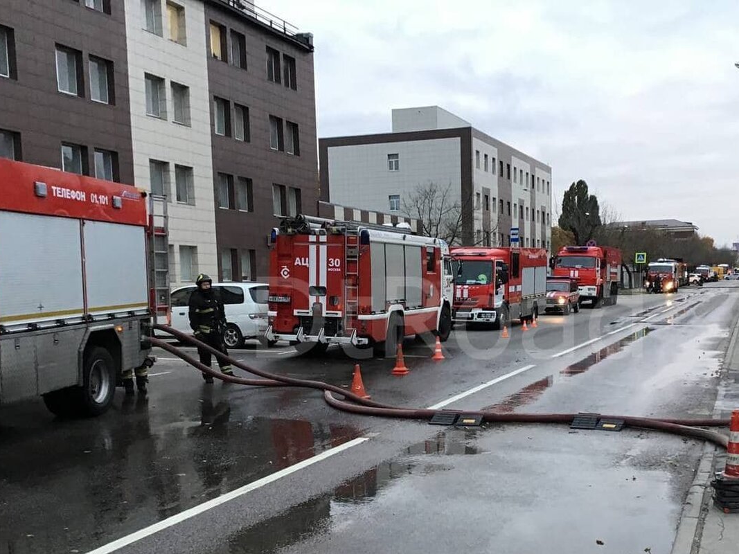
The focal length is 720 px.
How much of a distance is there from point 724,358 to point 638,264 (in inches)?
2138

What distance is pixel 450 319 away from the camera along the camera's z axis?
19204 mm

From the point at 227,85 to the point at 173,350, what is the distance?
74.4 ft

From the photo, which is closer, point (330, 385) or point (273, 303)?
point (330, 385)

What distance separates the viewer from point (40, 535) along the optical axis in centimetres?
519

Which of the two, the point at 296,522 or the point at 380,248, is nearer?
the point at 296,522

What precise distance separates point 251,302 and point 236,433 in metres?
9.59

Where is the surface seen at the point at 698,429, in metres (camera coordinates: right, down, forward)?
(3.56, 1.65, 7.78)

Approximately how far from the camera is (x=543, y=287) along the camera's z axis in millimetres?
28124

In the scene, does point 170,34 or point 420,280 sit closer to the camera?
point 420,280

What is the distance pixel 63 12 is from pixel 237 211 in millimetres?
11157

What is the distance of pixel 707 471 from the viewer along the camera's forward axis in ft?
21.3

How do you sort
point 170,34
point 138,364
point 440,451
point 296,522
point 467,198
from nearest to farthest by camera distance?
point 296,522
point 440,451
point 138,364
point 170,34
point 467,198

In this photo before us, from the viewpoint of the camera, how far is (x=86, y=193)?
30.4 feet

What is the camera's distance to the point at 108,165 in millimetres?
25943

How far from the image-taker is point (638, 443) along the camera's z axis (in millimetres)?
7663

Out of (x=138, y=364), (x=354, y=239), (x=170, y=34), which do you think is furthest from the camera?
(x=170, y=34)

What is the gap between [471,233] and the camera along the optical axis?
178 ft

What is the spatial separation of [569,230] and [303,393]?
71159mm

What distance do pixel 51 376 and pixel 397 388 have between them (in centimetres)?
525

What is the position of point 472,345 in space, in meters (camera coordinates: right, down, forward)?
(2.62, 1.73, 18.31)

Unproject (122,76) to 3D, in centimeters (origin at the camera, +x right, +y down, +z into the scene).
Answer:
(-896, -728, 2628)

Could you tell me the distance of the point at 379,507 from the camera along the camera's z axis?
5.73 m
